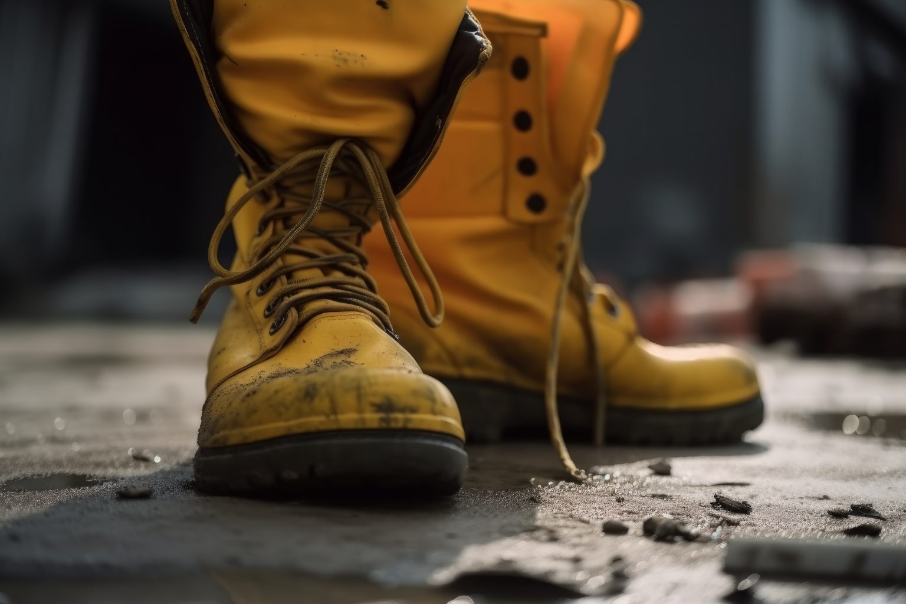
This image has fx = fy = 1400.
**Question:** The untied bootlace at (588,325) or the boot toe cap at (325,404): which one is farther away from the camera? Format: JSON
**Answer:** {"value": "untied bootlace"}

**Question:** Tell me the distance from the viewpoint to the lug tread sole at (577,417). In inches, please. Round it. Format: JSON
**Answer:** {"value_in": 30}

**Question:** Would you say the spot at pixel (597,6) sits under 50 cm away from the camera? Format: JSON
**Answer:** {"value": false}

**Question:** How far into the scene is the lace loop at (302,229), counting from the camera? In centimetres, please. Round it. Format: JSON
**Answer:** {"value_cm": 60}

